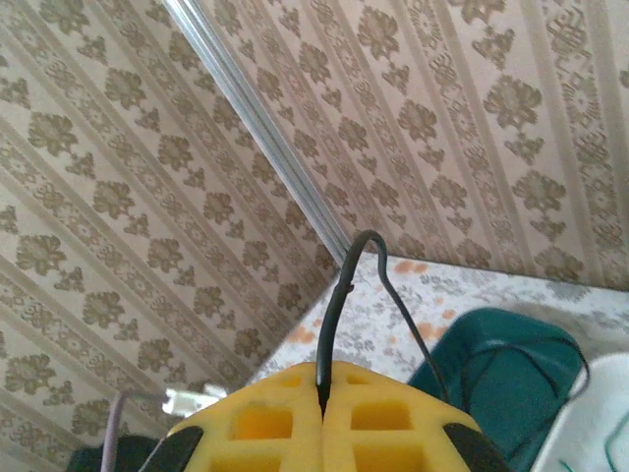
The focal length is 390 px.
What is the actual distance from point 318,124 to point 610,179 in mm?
462

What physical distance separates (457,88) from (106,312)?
670 millimetres

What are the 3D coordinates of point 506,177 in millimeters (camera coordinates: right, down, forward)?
(265, -82, 534)

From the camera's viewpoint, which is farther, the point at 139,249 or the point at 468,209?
the point at 139,249

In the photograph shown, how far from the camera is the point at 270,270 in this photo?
87.4 cm

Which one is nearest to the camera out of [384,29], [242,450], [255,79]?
[242,450]

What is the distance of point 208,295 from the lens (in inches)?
31.12

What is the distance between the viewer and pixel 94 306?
666mm

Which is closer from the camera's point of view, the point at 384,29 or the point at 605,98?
the point at 605,98

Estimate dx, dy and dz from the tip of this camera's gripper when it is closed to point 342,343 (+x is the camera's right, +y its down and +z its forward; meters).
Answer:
(0.046, 0.166, 0.626)

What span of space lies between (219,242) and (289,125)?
280 millimetres

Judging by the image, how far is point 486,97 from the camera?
0.474m

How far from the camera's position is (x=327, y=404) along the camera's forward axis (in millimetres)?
71

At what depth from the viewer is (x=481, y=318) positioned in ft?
1.759

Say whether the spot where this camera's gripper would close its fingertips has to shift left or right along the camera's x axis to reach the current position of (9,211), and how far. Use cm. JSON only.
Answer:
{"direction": "left", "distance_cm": 47.7}

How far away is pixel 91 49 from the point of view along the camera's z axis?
0.633 metres

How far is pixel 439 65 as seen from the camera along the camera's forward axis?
0.485 m

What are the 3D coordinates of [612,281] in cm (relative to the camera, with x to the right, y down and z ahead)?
(41.8, 6.5, 53.6)

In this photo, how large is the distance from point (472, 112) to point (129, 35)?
588mm

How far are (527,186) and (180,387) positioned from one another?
28.30 inches

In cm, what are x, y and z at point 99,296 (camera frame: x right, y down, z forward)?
(-38.3, 10.7, 66.9)

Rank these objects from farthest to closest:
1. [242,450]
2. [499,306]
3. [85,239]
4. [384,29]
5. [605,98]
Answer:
1. [85,239]
2. [499,306]
3. [384,29]
4. [605,98]
5. [242,450]

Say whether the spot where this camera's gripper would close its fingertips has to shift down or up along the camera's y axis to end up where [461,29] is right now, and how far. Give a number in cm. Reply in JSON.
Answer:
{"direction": "up", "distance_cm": 27.3}

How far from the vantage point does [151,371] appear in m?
0.731

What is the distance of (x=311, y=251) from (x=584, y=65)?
2.159 ft

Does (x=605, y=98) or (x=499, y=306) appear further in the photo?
(x=499, y=306)

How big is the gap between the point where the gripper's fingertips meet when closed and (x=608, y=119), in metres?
0.465
